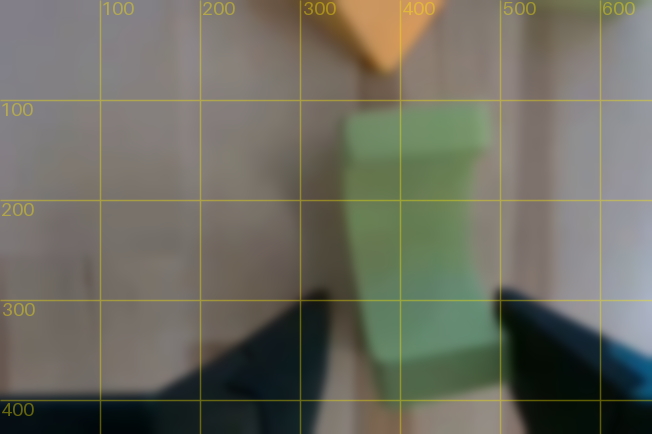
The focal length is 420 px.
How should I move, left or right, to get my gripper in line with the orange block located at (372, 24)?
Left

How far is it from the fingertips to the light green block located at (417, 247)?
0.018 meters

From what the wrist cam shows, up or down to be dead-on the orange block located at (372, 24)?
Up

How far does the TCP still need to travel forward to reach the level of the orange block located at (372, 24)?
0.010 meters

